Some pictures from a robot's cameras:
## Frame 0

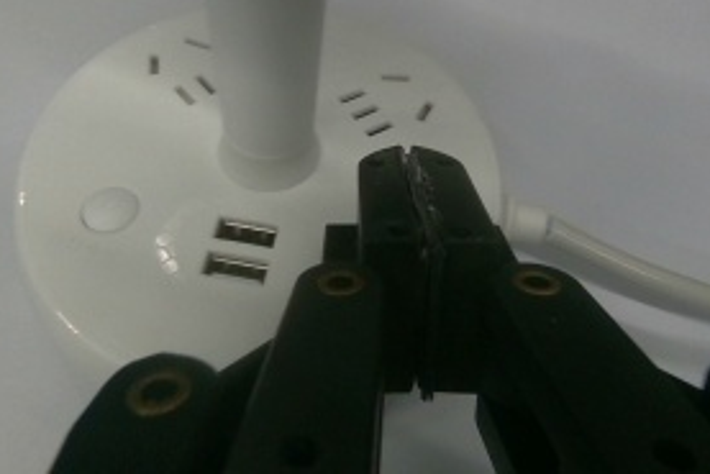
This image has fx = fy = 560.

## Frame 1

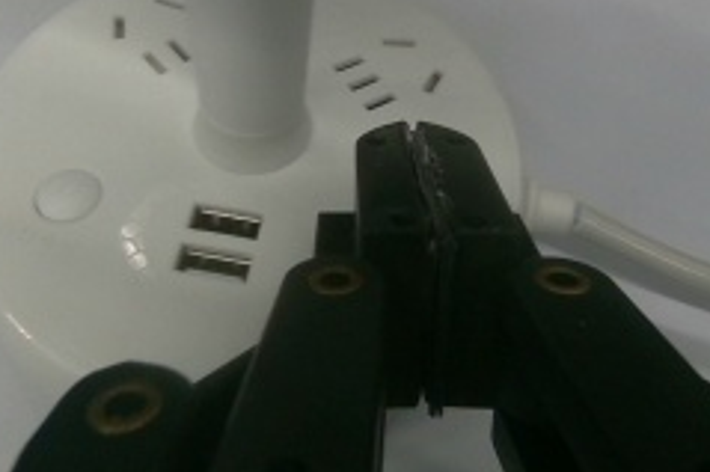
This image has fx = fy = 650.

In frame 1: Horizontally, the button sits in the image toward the left.
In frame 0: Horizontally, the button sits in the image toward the left.
